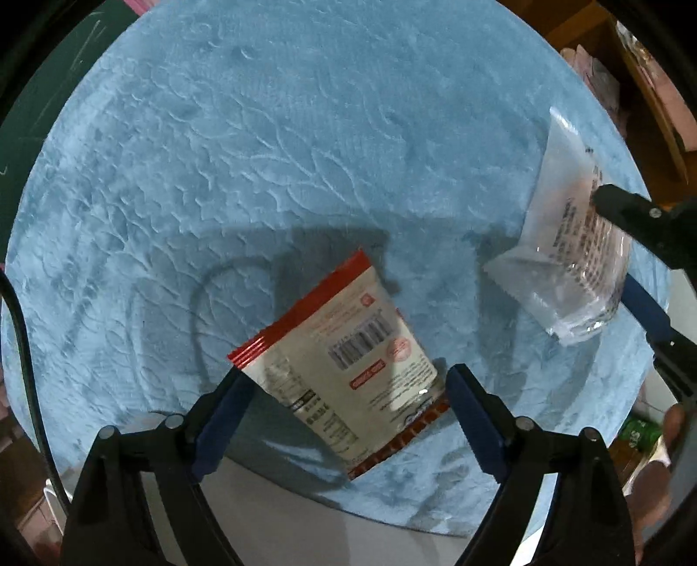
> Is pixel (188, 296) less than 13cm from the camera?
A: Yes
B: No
A
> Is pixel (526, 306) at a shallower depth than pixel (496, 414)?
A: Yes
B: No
B
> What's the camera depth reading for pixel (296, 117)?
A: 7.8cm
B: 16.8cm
A
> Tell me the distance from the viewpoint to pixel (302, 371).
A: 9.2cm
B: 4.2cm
A
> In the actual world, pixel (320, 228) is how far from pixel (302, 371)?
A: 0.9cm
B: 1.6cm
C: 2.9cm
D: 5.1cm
D
